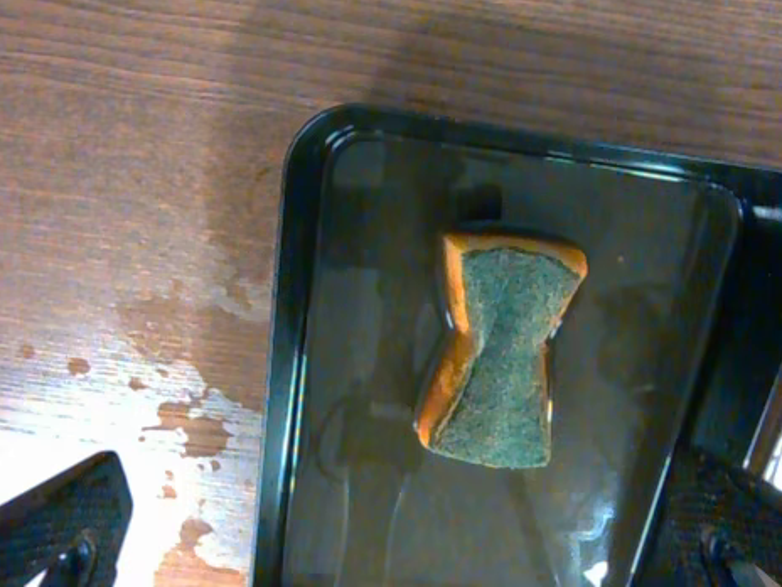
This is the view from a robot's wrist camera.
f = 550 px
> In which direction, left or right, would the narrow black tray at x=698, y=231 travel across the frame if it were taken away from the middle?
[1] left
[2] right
2
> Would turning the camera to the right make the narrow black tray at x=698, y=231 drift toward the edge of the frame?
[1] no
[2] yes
1
